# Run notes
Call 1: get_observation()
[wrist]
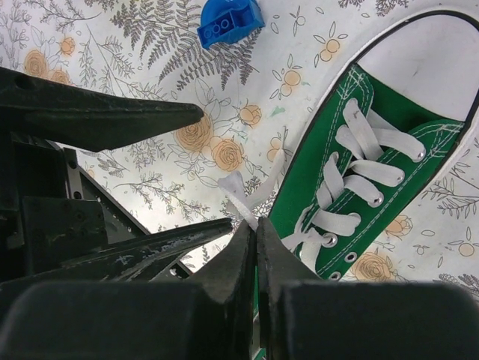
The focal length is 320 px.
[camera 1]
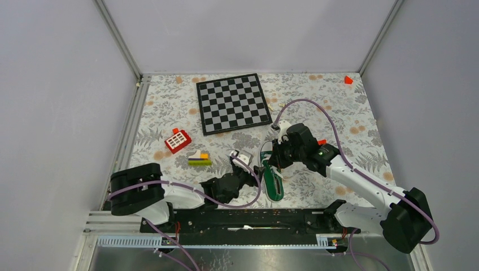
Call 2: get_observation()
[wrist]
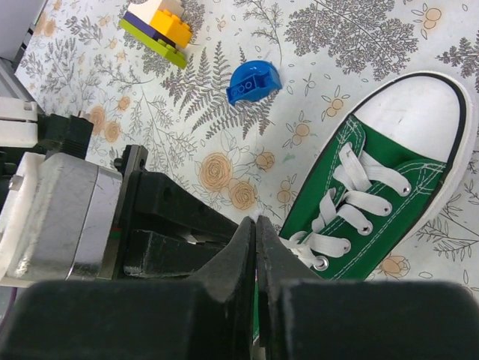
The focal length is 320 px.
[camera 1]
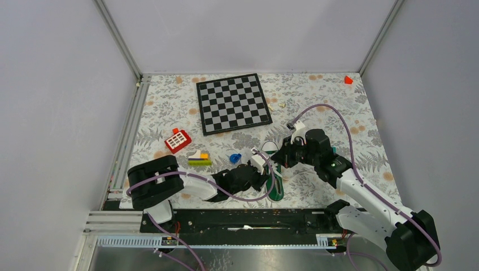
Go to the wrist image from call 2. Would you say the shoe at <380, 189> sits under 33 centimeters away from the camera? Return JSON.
{"answer": true}
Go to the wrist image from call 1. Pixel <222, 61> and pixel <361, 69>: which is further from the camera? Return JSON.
{"answer": "pixel <222, 61>"}
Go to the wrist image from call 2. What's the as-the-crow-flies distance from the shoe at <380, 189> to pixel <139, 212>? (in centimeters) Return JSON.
{"answer_cm": 14.0}
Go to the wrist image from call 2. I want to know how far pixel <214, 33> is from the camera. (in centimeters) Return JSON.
{"answer_cm": 35.4}
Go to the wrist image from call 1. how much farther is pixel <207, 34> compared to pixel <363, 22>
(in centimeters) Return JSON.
{"answer_cm": 3.3}
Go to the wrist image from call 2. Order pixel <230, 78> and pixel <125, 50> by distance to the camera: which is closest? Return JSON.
{"answer": "pixel <230, 78>"}
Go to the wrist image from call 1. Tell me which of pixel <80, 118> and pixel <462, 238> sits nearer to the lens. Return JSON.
{"answer": "pixel <80, 118>"}
